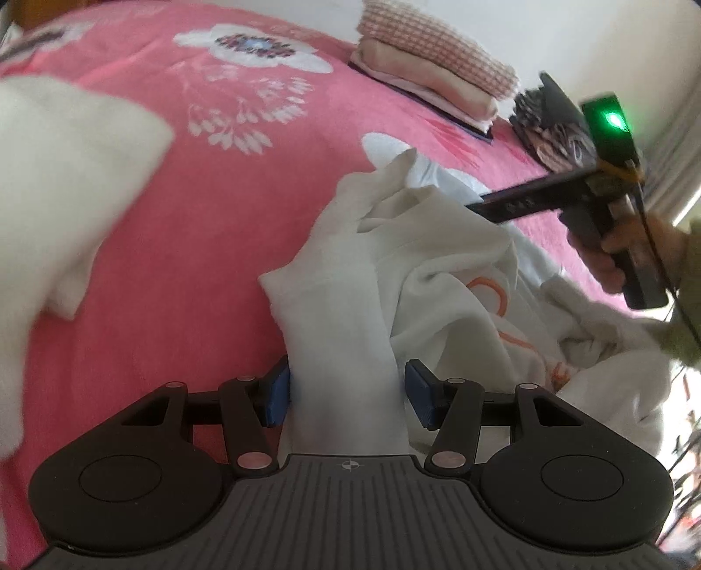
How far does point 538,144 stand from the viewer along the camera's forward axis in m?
0.528

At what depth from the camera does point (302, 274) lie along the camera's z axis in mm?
140

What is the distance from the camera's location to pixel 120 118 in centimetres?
15.0

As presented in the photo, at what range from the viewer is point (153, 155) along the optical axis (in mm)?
164

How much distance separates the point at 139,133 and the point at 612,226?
0.324m

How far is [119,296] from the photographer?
5.11 inches

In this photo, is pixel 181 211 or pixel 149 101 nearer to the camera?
pixel 181 211

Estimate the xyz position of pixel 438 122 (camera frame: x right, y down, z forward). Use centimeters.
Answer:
(12.9, -24.8, 43.6)

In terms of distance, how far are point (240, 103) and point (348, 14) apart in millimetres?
1230

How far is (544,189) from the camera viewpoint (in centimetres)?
19.1

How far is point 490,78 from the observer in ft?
1.326

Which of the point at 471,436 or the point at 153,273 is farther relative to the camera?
the point at 153,273

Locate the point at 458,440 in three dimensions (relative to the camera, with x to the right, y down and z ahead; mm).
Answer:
(24, 35, 67)

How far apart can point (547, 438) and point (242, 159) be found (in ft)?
0.770

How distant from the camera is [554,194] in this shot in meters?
0.189

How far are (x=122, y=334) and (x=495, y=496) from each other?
0.152 meters

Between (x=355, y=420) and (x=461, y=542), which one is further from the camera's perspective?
(x=355, y=420)

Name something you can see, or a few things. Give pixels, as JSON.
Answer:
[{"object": "crumpled white garment", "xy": [438, 272]}]
